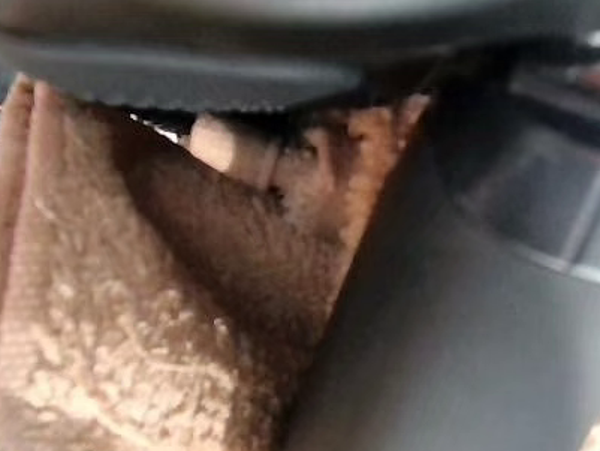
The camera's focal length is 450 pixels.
(1) What's the range from the camera to the point at (308,421)?
Solution: ~6.6 centimetres
(2) Please tell me the depth of the point at (353,0) as seen from the camera.
Solution: ~4.9 centimetres
(3) Check: the point at (56,282) nearer than 20 centimetres to camera?
Solution: yes
(4) Find the distance between the point at (385,234) and the camera.
Solution: ~6.0 centimetres
